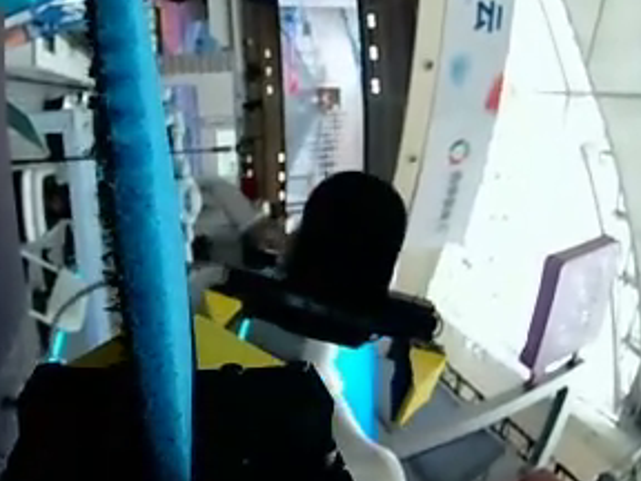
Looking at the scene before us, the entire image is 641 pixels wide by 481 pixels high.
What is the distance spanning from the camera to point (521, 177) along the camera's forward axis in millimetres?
6179

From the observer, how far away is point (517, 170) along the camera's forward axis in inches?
245.60

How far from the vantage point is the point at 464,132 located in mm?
6395

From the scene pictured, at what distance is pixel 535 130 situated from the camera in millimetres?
5946

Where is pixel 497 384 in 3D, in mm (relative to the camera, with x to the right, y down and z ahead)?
(2075, 1664, 4938)

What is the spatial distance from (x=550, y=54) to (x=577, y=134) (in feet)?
3.805

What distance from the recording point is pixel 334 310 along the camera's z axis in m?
0.288

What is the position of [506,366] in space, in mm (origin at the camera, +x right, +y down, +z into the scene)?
(2243, 1526, 5131)

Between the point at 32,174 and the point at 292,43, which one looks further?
the point at 292,43

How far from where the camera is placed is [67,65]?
9.618 feet

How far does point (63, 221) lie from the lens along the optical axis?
10.109 feet

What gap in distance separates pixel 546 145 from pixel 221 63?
488.1cm

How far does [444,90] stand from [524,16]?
66.81 inches

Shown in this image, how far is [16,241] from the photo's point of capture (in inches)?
34.67

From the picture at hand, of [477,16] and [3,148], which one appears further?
[477,16]

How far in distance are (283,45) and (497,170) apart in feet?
12.069

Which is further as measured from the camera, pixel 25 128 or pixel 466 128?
pixel 466 128

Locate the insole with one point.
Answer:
[134, 150]
